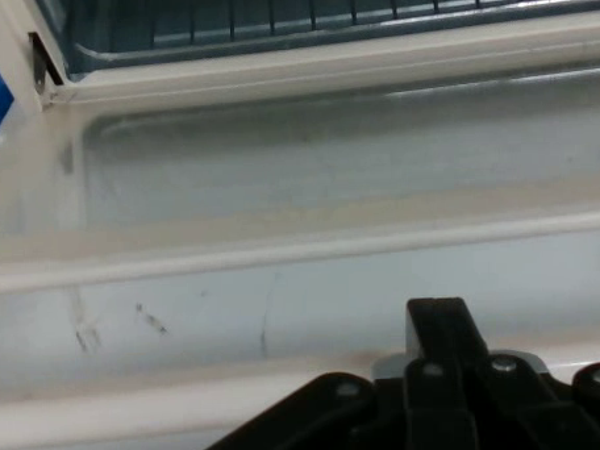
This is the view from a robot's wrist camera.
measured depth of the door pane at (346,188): 0.462 m
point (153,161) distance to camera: 0.487 m
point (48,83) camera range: 0.466 m
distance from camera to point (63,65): 0.470 m
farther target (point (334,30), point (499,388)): point (334,30)
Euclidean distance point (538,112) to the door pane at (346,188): 0.124 m
